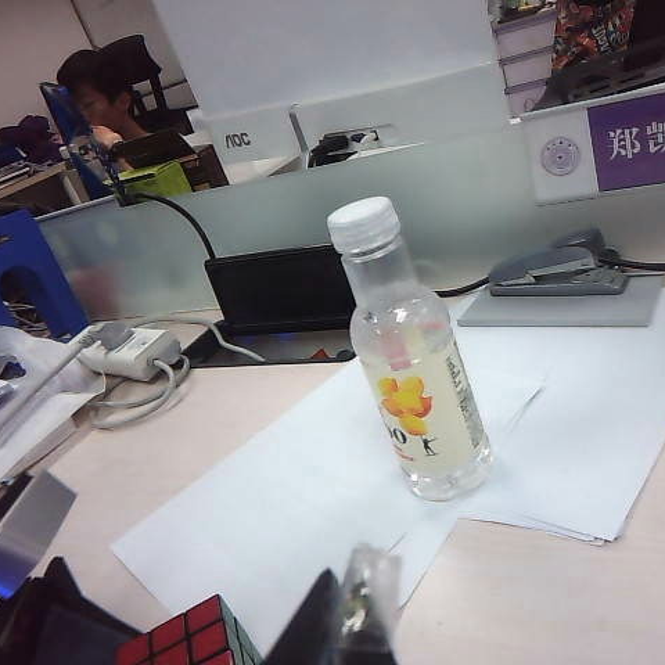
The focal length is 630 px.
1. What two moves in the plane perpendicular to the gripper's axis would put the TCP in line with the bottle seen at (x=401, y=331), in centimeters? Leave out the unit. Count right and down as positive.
(0.5, 11.4)
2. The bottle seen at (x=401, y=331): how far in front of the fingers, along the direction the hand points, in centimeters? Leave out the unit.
25.5
